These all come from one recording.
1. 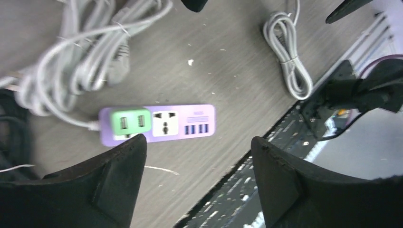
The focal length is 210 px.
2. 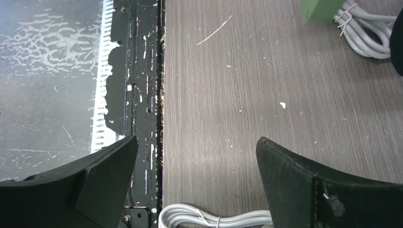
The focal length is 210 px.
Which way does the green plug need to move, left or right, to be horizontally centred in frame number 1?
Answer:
right
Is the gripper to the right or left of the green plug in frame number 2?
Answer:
left
